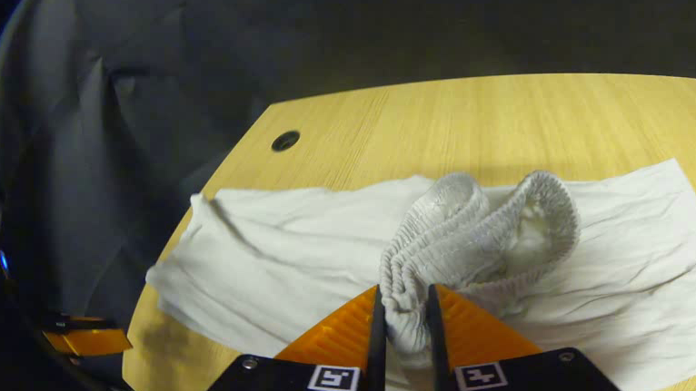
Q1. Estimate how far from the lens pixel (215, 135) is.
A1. approx. 80.7 centimeters

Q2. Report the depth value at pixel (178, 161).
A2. approx. 82.9 centimeters

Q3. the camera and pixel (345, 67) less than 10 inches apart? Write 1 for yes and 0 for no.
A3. 0

